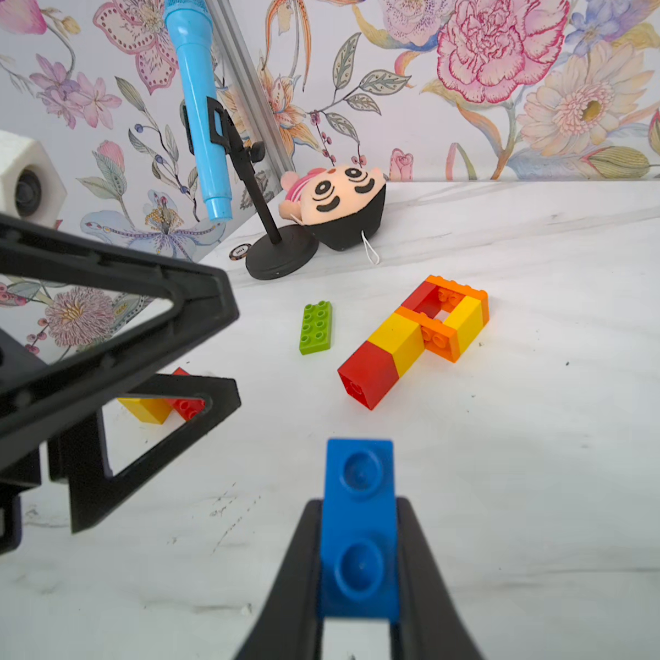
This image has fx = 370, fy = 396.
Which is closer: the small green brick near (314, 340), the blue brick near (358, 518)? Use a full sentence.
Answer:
Depth-wise, of the small green brick near (314, 340) and the blue brick near (358, 518), the nearer is the blue brick.
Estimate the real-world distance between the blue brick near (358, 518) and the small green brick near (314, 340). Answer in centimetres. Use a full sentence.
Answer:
The distance separating the blue brick near (358, 518) and the small green brick near (314, 340) is roughly 31.7 centimetres.
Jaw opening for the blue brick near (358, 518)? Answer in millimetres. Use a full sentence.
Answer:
The span of the blue brick near (358, 518) from edge to edge is 16 millimetres.
